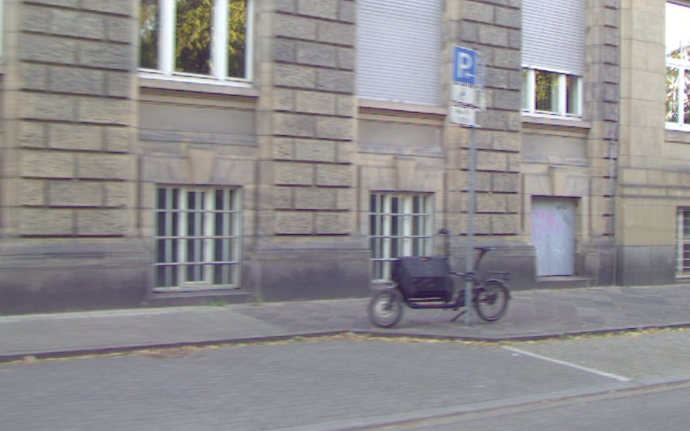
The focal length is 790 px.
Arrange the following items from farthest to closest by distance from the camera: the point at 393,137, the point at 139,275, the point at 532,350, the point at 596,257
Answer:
the point at 596,257, the point at 393,137, the point at 139,275, the point at 532,350

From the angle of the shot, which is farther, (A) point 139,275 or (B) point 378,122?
(B) point 378,122

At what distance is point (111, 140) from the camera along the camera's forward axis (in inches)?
398

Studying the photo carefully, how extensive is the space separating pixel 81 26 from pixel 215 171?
8.46 ft

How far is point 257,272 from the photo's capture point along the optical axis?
11191mm

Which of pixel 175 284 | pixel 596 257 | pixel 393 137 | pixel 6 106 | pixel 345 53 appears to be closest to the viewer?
pixel 6 106

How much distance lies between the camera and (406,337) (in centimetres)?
909

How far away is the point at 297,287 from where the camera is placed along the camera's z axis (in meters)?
11.5

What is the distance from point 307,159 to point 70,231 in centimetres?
358

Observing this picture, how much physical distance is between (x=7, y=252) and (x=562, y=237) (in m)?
9.99

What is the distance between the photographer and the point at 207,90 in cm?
1103

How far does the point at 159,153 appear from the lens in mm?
10612

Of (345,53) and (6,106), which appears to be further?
(345,53)

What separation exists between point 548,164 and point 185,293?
7322 millimetres

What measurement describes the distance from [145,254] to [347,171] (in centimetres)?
340

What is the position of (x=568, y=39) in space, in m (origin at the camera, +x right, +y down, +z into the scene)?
(4.24, -3.21, 15.15)

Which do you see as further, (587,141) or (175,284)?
(587,141)

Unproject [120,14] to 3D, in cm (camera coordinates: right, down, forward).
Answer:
(-292, -252, 1014)

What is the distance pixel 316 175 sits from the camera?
465 inches

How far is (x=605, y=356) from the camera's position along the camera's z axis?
8.47 meters

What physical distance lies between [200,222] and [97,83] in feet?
12.0

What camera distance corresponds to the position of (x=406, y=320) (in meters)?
9.75

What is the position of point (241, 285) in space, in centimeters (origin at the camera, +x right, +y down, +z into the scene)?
(-147, 96, 1130)
